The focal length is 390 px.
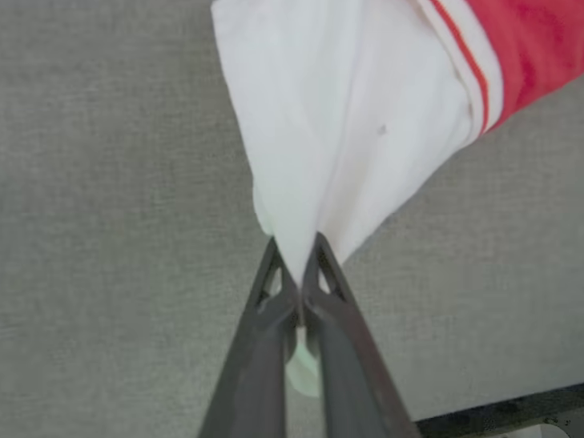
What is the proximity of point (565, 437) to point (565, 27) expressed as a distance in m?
0.50

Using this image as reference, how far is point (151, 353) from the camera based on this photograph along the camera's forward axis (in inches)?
6.96

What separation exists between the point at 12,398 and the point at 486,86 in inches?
9.08

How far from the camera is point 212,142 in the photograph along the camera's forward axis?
0.16 m

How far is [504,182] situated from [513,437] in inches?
15.31

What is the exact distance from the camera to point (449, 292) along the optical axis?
17.6 centimetres

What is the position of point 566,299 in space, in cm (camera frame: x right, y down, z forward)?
(12.9, 3.8, 18.2)

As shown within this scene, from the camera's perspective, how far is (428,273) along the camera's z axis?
0.17m

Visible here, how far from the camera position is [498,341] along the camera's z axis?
0.18 metres

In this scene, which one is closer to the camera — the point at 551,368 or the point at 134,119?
the point at 134,119

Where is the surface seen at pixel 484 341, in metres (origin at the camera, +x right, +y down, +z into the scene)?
(0.089, 0.057, 0.185)

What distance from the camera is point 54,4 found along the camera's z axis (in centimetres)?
14.4

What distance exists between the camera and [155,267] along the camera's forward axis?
0.547 ft

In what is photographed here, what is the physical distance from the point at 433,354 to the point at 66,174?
0.18 meters

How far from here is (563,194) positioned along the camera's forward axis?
6.62 inches
